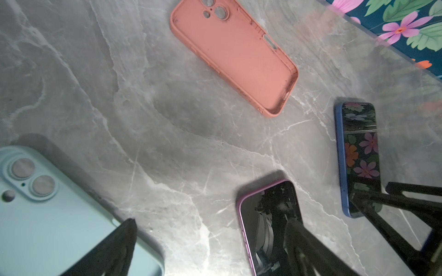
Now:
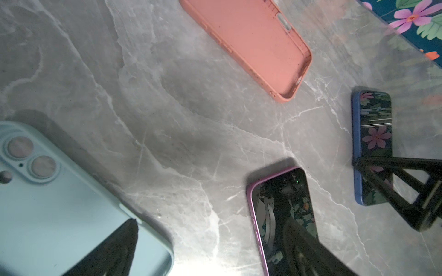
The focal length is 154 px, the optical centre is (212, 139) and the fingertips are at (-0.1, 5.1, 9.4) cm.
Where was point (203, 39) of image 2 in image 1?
[193, 61]
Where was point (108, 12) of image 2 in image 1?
[105, 43]
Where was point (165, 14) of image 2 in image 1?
[157, 41]
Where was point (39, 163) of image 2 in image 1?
[39, 182]
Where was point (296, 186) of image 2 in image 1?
[286, 198]
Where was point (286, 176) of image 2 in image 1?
[275, 189]
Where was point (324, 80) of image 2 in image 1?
[313, 94]
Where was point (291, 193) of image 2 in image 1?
[281, 205]
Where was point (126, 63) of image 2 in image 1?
[121, 87]
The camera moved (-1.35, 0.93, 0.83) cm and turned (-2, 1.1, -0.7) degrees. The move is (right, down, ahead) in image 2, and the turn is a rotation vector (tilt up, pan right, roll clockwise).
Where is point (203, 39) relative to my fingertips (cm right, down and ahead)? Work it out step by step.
In image 1: (193, 61)
Lens distortion: small
With the camera's turn undone = (193, 61) rotated by (2, -1.1, 0.7) degrees = (191, 54)
Disparity in y = 54 - 39 = 15 px
Pixels from centre = 54 - 139 = -85 px
Depth = (focal length * move down - pixels from centre * move ahead) / disparity = (154 * 0.93 - (-85) * 0.83) / 15 = (143.22 - (-70.55)) / 15 = 213.77 / 15 = 14.3 cm
Right of the camera: about -0.8 cm
Down from the camera: about -8.7 cm
From the fingertips = (right, down, depth) - fingertips = (-0.8, -8.7, 14.3) - (-0.1, 5.1, 9.4) = (-0.7, -13.8, 4.9) cm
Between the fingers? no
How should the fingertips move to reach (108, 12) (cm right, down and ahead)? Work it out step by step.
In image 1: (105, 43)
Lens distortion: small, but non-square pixels can throw off triangulation
Depth: about 12.4 cm
Right of the camera: about -8.4 cm
Down from the camera: about -9.6 cm
From the fingertips = (right, down, depth) - fingertips = (-8.4, -9.6, 12.4) - (-0.1, 5.1, 9.4) = (-8.3, -14.7, 3.0) cm
Between the fingers? no
